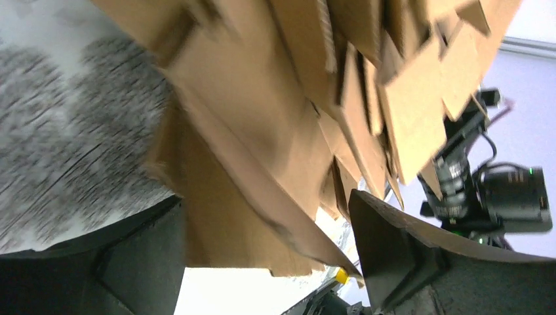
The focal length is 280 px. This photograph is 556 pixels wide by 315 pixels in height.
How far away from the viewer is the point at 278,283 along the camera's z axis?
1.127ft

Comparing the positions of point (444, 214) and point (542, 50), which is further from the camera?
point (542, 50)

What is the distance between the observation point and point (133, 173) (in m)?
0.12

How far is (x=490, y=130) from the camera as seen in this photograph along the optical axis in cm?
75.7

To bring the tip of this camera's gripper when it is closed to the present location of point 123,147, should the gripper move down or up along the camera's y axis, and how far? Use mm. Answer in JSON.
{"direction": "up", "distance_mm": 24}

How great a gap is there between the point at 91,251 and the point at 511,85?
0.98 m

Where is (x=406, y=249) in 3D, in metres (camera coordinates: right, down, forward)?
(0.039, 0.027, 0.086)

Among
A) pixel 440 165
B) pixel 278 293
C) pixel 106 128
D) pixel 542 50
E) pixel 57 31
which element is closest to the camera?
pixel 57 31

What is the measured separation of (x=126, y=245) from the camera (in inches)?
3.12

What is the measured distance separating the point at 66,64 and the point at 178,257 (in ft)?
0.27

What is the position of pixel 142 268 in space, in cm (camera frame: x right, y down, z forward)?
(-4.3, 3.4, 8.9)

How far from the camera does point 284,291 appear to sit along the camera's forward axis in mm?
371

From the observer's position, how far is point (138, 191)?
0.13 meters

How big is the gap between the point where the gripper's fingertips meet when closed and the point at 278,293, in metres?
0.26

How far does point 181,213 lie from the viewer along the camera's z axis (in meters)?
0.12

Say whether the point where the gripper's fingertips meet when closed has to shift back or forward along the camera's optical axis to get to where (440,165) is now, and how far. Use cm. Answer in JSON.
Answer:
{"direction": "forward", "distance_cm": 15.3}

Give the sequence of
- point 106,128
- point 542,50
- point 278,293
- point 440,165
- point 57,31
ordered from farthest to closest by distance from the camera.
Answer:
point 542,50, point 278,293, point 440,165, point 106,128, point 57,31

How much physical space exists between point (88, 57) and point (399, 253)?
0.400ft

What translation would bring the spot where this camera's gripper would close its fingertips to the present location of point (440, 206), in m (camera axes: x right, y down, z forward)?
(0.207, 0.039, 0.205)

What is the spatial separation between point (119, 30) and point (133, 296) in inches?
3.47

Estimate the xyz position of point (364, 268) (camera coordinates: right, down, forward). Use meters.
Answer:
(0.039, 0.049, 0.127)

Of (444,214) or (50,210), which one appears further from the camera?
(444,214)

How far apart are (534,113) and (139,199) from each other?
94.3 centimetres

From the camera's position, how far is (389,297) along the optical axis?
0.330 ft

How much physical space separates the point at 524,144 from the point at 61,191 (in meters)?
0.95

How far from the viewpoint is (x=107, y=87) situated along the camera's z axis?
102mm

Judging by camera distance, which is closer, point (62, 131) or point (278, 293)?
point (62, 131)
